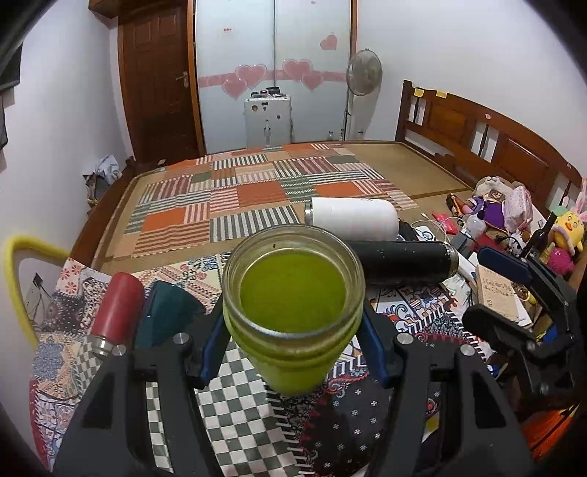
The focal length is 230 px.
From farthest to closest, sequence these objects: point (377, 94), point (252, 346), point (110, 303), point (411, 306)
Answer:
point (377, 94), point (411, 306), point (110, 303), point (252, 346)

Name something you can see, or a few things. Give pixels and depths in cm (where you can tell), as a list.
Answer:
- dark teal cup (167, 317): 19.6 cm
- black flask (407, 262): 26.5 cm
- white cup (354, 218): 30.2 cm
- patterned cloth (242, 407): 17.8 cm
- green cup (292, 316)
- red flask (117, 308): 20.8 cm

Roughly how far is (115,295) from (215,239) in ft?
1.477

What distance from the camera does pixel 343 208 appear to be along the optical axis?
0.310 m

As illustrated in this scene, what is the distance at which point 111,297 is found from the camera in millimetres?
213

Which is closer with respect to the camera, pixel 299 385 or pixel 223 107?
pixel 299 385

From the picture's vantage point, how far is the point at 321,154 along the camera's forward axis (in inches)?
47.49

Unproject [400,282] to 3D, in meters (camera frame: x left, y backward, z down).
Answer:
(-0.146, -0.278, 0.063)

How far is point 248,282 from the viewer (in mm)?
99

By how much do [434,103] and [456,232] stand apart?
1.011 meters

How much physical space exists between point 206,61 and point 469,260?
2205 millimetres

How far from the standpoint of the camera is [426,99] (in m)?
1.142

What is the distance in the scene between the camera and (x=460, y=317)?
0.245 metres

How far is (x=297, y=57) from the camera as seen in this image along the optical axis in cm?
158.3

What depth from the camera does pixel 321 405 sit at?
0.181m

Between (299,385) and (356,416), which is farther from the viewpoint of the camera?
(356,416)

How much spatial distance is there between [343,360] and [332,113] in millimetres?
2319

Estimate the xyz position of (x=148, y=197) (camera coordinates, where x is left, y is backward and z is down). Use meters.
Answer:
(0.669, -0.874, -0.177)
